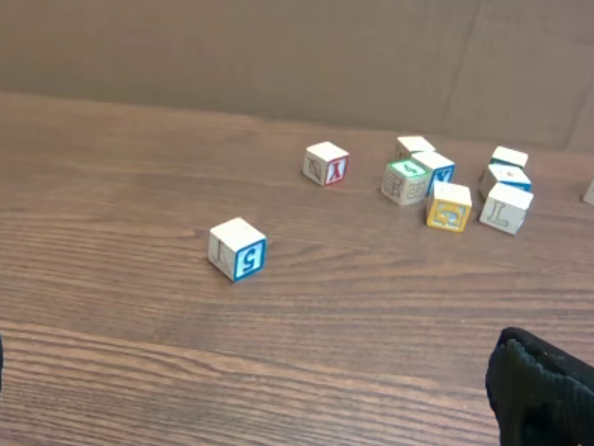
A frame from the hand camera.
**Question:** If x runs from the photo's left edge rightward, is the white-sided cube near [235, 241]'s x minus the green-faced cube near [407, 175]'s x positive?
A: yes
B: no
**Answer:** B

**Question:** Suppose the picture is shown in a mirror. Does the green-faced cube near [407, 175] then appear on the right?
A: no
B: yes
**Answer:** A

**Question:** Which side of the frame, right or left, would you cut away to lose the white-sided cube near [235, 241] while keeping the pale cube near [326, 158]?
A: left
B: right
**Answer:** A

